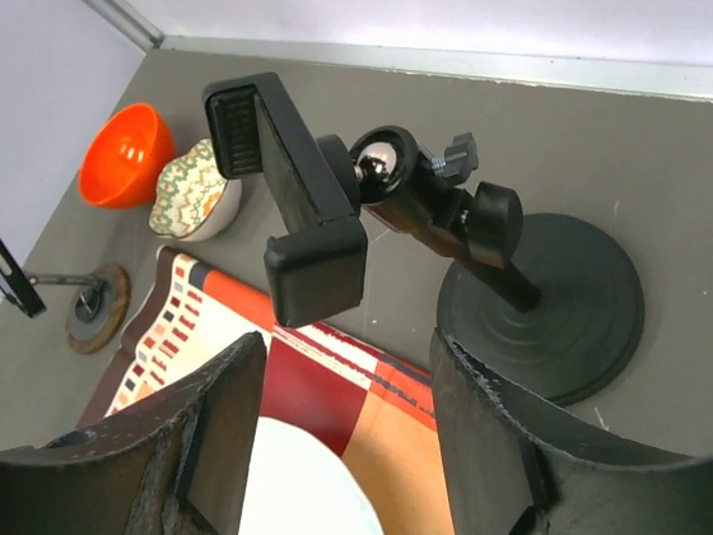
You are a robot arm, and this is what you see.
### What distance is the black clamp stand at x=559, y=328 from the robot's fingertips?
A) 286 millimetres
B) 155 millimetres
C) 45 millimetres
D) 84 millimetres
B

